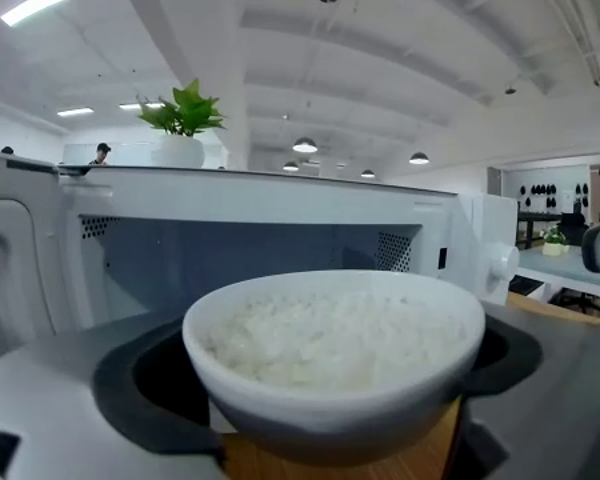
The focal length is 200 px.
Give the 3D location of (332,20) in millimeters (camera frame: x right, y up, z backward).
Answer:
(344, 3079, -1825)

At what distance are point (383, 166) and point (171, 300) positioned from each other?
21.730 ft

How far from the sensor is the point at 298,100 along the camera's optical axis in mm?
3848

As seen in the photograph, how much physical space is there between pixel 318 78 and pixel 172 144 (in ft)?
14.255

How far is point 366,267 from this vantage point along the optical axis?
0.276 metres

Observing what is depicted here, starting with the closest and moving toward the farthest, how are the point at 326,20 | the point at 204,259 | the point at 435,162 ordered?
the point at 204,259
the point at 326,20
the point at 435,162

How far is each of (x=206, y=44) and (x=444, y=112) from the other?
5301mm

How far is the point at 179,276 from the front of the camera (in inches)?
13.53

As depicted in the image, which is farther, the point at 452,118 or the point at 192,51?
the point at 452,118

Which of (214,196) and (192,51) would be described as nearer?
(214,196)

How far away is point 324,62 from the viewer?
8.982 ft

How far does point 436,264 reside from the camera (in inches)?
6.94

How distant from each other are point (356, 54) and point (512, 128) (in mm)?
4286

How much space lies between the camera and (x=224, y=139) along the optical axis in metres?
3.289

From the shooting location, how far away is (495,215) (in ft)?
0.481

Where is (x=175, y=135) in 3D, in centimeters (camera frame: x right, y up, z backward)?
(-13.6, 10.5, -18.2)

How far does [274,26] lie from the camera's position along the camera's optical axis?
199.8 centimetres
